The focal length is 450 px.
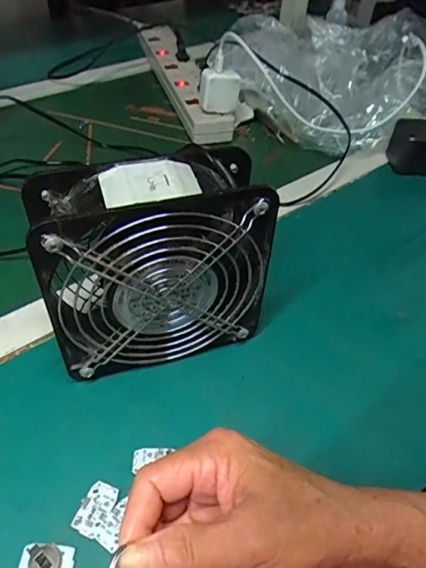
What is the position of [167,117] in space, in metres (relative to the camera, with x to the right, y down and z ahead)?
(-0.067, -0.250, 0.677)

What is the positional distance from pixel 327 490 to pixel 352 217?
34.2 centimetres

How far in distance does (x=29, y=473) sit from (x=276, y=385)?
18.2 cm

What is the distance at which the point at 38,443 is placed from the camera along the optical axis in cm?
30.2

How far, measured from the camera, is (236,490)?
0.674ft

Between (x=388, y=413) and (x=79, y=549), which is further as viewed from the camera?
(x=388, y=413)

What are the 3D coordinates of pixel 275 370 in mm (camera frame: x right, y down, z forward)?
(50, 68, 359)

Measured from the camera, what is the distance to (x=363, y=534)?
201 mm

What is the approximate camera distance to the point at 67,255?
0.249 metres

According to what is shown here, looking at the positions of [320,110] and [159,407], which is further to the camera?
[320,110]

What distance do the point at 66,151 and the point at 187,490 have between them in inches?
19.77

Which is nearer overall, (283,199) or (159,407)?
(159,407)

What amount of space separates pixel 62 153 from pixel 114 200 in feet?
1.258

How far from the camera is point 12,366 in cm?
34.6

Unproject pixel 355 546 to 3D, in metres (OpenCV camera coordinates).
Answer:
(0.062, 0.115, 0.199)

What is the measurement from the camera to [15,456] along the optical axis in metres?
0.294

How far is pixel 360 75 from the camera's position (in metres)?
0.758

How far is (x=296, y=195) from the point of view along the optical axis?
1.665 ft

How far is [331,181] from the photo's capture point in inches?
22.11

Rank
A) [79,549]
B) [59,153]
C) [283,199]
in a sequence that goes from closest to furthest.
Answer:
[79,549]
[283,199]
[59,153]

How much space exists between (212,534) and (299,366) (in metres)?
0.189

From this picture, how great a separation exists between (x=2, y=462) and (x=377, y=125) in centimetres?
51.7

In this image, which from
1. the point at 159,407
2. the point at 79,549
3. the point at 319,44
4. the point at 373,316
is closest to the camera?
the point at 79,549
